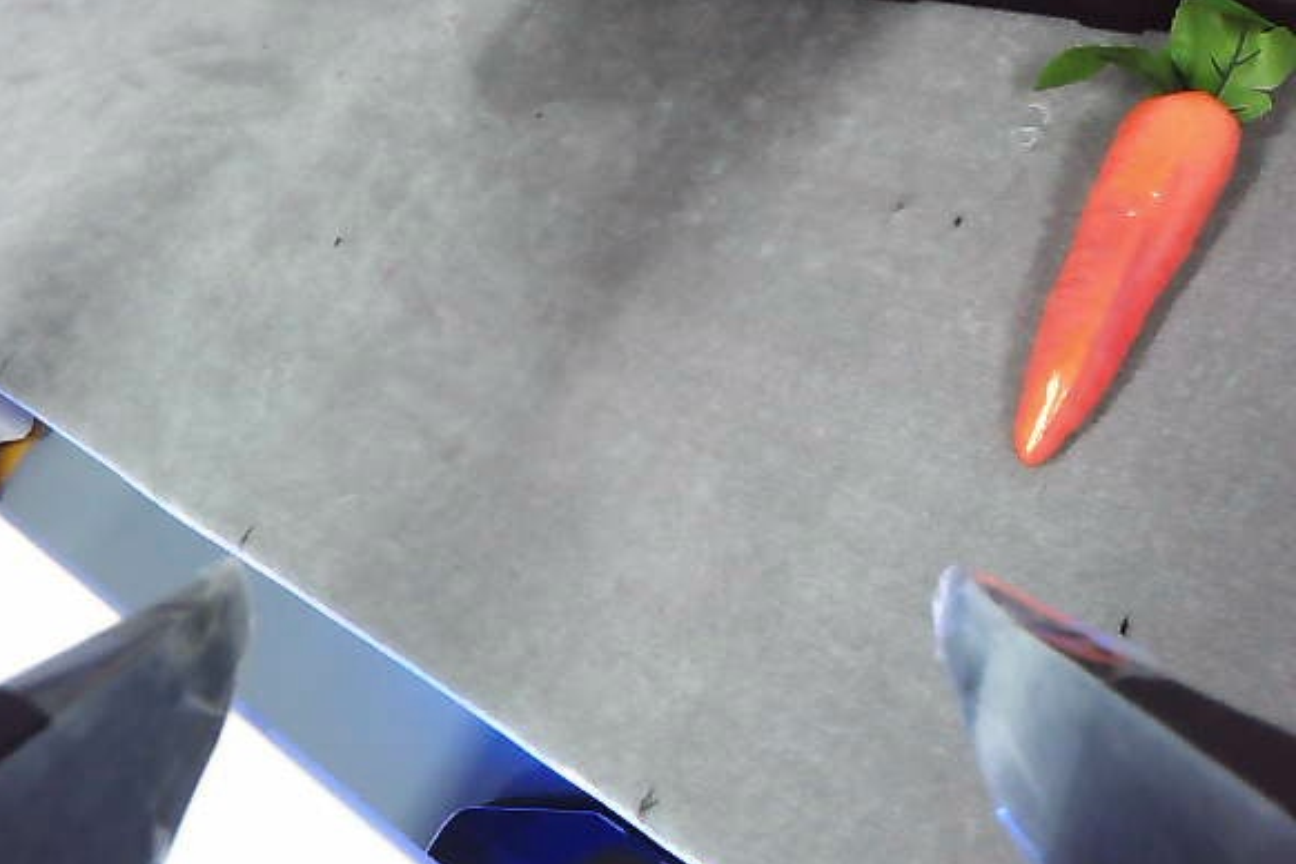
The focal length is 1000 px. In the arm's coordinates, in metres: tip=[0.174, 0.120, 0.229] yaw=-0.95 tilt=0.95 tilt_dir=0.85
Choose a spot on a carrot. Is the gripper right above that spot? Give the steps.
Carrot: at (1165, 177)
Spot straight below the gripper: (809, 840)
Gap right in the picture ≈ 0.144 m
Gap up in the picture ≈ 0.193 m
Picture right, in the arm's axes = (cos(yaw), sin(yaw)) = (cos(-0.95), sin(-0.95)) = (0.582, -0.813)
Picture up, in the arm's axes = (-sin(yaw), cos(yaw)) = (0.813, 0.582)
Move = gap right × picture right + gap up × picture up = 0.144 × (0.582, -0.813) + 0.193 × (0.813, 0.582) = (0.241, -0.005) m
New position = tip + move = (0.174, 0.120) + (0.241, -0.005) = (0.415, 0.115) m
Distance to move = √(0.241² + (-0.005)²) = 0.241 m
Lined up (within 0.02 m)? 0.241 ≥ 0.02, so no
